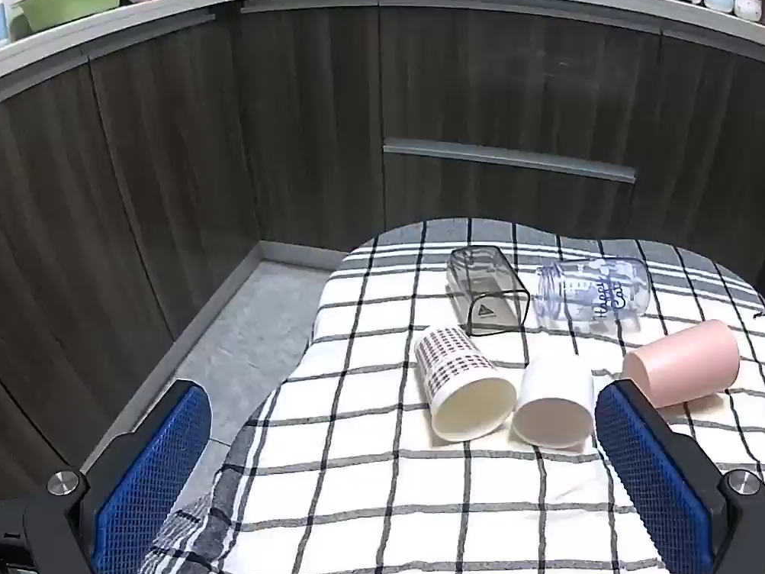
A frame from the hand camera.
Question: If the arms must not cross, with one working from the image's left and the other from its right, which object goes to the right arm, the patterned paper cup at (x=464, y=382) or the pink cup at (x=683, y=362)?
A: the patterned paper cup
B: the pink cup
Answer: B: the pink cup

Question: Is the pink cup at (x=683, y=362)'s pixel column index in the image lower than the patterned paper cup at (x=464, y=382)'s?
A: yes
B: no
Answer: B: no

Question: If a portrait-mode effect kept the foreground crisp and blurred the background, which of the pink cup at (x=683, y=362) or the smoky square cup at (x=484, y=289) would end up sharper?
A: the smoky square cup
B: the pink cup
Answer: B: the pink cup

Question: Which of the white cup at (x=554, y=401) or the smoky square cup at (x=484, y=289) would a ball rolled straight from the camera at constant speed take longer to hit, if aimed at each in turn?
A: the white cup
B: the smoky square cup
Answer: B: the smoky square cup

